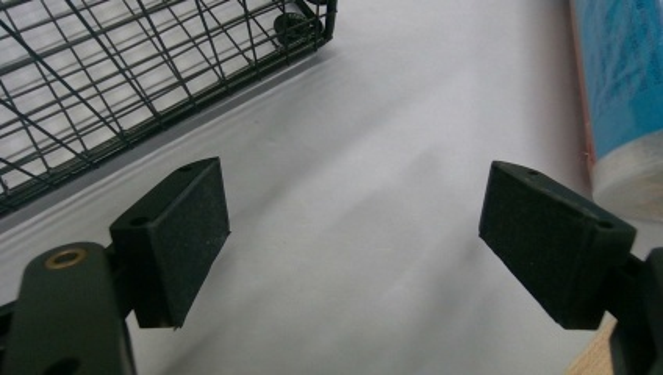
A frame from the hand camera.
(1) Nearer to camera: the surface at (225, 283), or the surface at (371, 116)?
Solution: The surface at (225, 283).
(2) depth of the surface at (621, 58)
Round it. Say it as you would aloud.
Solution: Eleven centimetres.
(3) Say how far the surface at (333, 41) is from the surface at (371, 116). Round it. Say it as you would aloud.
Solution: Four centimetres.
(4) How far are the surface at (225, 283) and the surface at (621, 58) from each other? Round it. Say it as you would aloud.
Solution: Fifteen centimetres.
(5) In three-dimensional space, how far apart are the surface at (619, 97) and the surface at (361, 139)? Round it. Say it as you would aloud.
Solution: Eight centimetres.
(6) Tell me the distance between the camera and the surface at (619, 97). Round it. Say it as you would aloud.
Solution: Eleven centimetres.
(7) The surface at (333, 41) — depth? Round it. Say it as you would aloud.
Solution: Fifteen centimetres.
(8) From the viewpoint of this shot, is the surface at (358, 122) under 6 centimetres away? (Y/N)
Solution: N.
